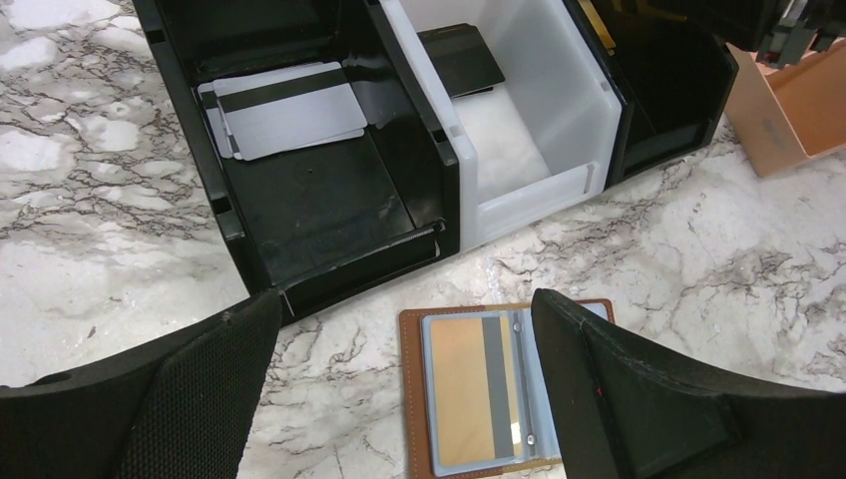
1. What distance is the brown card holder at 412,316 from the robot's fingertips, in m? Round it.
0.13 m.
